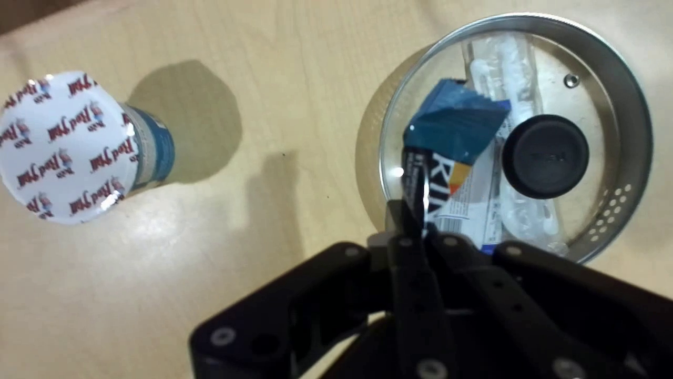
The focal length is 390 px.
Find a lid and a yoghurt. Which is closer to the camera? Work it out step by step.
Lid: at (634, 152), depth ≈ 30.6 cm
Yoghurt: at (69, 147), depth ≈ 25.4 cm
Depths: 25.4 < 30.6
Closer: yoghurt
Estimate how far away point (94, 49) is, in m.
0.327
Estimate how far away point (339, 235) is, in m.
0.339
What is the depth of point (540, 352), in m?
0.073
